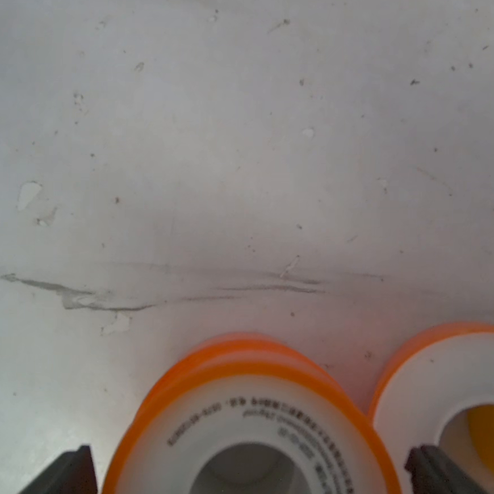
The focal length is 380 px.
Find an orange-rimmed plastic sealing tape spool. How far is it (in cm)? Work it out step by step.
Pixel: (225, 435)
Endpoints: (109, 467), (394, 467)
Size in pixels = 394 − 109 = 285 px
True size ≈ 6.8 cm
Distance from the camera = focal length × true size / size in pixels = 380 × 6.8 / 285 = 9.1 cm
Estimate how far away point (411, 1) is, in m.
0.155
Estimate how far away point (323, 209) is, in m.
0.147
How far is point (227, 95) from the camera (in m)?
0.148
